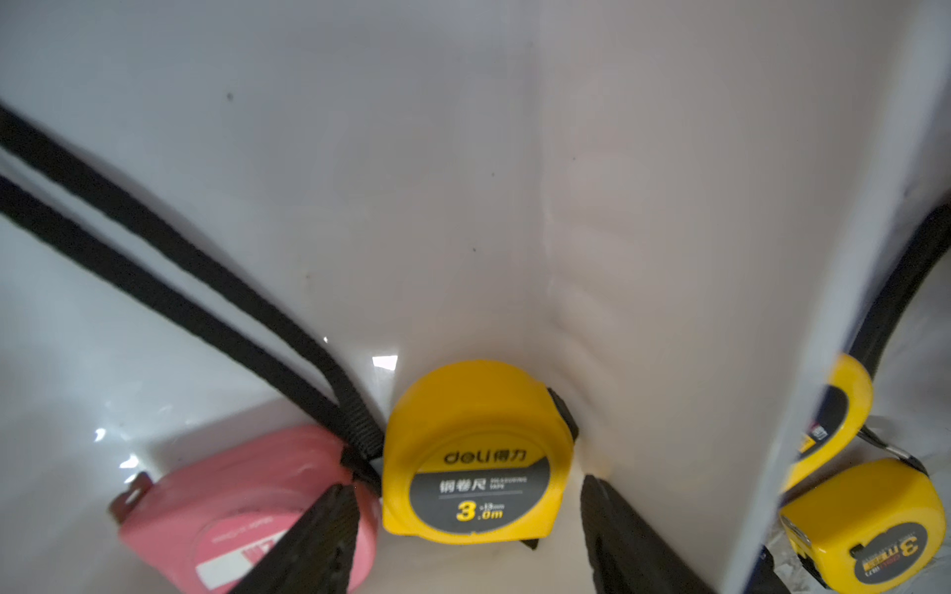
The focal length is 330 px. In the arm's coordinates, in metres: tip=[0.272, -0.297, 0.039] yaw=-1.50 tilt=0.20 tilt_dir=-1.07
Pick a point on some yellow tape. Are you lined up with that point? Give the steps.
Yellow tape: pixel (473, 458)
Where the gripper would land: (470, 498)
Error right in the picture ≈ 0.000 m
Error up in the picture ≈ 0.019 m
Picture right, in the arm's axes = (cos(yaw), sin(yaw)) = (cos(-1.50), sin(-1.50)) = (0.071, -0.997)
Picture up, in the arm's axes = (-sin(yaw), cos(yaw)) = (0.997, 0.071)
Move = error right × picture right + error up × picture up = 0.000 × (0.071, -0.997) + 0.019 × (0.997, 0.071) = (0.019, 0.001) m
Goal = tip + move = (0.272, -0.297) + (0.019, 0.001) = (0.291, -0.296) m
Length of the move = √(0.019² + 0.001²) = 0.019 m
Lined up (within 0.02 m)? 0.019 < 0.02, so yes
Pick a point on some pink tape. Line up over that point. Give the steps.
Pink tape: pixel (246, 504)
Where the gripper would land: (470, 498)
Error right in the picture ≈ -0.060 m
Error up in the picture ≈ 0.004 m
Picture right, in the arm's axes = (cos(yaw), sin(yaw)) = (cos(-1.50), sin(-1.50)) = (0.071, -0.997)
Picture up, in the arm's axes = (-sin(yaw), cos(yaw)) = (0.997, 0.071)
Move = error right × picture right + error up × picture up = -0.060 × (0.071, -0.997) + 0.004 × (0.997, 0.071) = (0.000, 0.060) m
Goal = tip + move = (0.272, -0.297) + (0.000, 0.060) = (0.272, -0.237) m
Length of the move = √(0.000² + 0.060²) = 0.060 m
Lined up already (within 0.02 m)? 0.060 ≥ 0.02, so no
